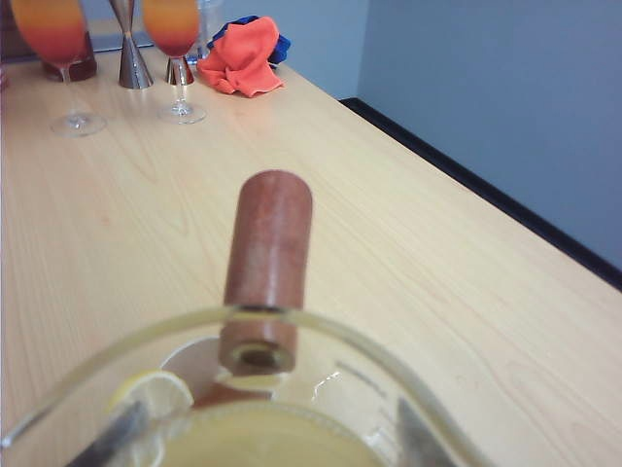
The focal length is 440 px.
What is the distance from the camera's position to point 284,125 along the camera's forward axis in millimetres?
729

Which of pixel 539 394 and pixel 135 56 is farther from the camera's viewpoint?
pixel 135 56

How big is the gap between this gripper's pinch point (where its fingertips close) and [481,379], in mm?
344

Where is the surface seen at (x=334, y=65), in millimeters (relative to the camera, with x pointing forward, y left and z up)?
(2407, -99, 903)

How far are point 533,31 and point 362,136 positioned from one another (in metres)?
1.199

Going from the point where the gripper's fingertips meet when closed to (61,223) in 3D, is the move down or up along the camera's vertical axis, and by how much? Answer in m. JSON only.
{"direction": "up", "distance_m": 0.047}

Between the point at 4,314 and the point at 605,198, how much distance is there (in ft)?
5.355

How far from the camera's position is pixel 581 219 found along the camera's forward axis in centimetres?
154.4

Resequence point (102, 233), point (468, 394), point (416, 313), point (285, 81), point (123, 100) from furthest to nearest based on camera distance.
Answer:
point (285, 81) > point (123, 100) > point (102, 233) > point (416, 313) > point (468, 394)

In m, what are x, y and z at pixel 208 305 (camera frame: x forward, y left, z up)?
(0.425, 0.104, -0.071)

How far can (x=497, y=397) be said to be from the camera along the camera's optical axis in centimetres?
37.8

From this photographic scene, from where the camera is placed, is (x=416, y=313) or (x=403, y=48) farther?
(x=403, y=48)

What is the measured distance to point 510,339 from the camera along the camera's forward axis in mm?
427

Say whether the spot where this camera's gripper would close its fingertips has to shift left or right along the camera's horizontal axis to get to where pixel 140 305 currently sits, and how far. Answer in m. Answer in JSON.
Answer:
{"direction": "left", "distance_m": 0.158}

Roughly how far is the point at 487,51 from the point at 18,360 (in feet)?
6.047

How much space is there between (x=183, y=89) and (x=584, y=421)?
2.465ft

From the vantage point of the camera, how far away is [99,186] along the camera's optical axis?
55.9cm

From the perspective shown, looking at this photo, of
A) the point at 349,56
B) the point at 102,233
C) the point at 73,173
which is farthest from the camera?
the point at 349,56

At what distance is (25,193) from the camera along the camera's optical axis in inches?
21.08

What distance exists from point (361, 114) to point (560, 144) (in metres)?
1.266

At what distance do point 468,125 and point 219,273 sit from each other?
171.2cm

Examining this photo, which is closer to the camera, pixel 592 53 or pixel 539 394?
pixel 539 394

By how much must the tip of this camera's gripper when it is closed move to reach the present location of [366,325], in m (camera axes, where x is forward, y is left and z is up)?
(0.328, -0.057, -0.052)

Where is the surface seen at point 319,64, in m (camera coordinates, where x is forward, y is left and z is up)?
(2.338, -0.014, 0.882)

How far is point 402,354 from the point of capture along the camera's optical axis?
40.2 cm

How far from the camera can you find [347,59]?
95.91 inches

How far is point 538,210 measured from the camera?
5.554ft
